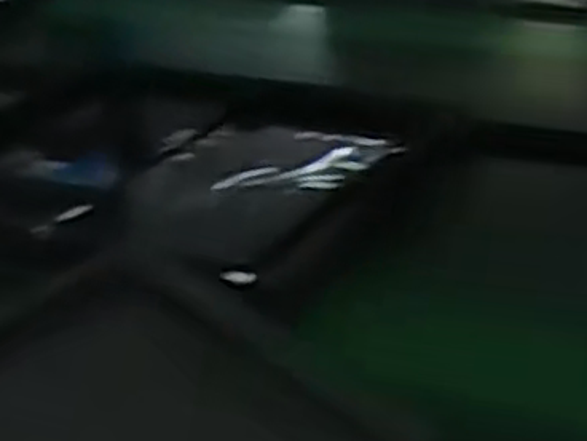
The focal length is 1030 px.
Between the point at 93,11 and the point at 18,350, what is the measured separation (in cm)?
93.9

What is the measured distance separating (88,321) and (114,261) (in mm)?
50

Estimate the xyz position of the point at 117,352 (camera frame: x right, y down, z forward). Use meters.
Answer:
(-0.104, 0.077, 0.628)

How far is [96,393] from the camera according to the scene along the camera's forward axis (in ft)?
1.992

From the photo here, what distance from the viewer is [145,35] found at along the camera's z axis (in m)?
1.498

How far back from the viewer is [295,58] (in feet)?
4.817

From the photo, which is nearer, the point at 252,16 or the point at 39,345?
the point at 39,345

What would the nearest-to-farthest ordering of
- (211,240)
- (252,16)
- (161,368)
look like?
(161,368) < (211,240) < (252,16)

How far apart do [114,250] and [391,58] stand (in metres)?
0.769

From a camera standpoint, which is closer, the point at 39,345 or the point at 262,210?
the point at 39,345

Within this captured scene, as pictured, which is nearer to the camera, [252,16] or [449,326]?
[449,326]

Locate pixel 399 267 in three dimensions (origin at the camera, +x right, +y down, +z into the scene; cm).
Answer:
(6.9, 3.1, 67.5)

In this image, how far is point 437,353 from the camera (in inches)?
25.05

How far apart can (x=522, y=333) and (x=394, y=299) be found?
0.274 ft

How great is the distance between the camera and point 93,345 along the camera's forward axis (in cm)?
63.3

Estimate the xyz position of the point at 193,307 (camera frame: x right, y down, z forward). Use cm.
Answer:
(-6.1, 5.3, 64.9)

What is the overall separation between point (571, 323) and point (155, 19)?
98.4 cm

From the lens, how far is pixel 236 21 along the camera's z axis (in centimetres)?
147.7

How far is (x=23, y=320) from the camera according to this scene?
654mm

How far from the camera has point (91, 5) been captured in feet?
4.868

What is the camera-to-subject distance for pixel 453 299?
66.7 centimetres

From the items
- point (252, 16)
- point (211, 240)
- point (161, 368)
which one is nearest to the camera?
point (161, 368)

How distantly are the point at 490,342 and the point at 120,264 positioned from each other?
0.241 m
